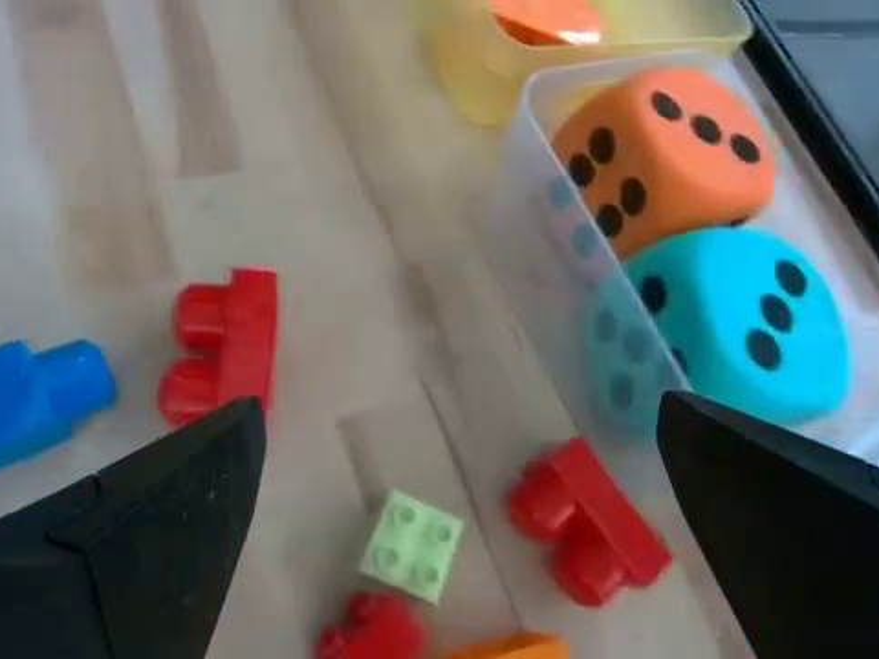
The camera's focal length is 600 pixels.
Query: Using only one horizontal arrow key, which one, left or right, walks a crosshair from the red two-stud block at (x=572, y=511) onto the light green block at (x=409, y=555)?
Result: Left.
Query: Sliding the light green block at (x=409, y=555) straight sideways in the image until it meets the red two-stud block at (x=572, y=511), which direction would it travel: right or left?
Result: Right.
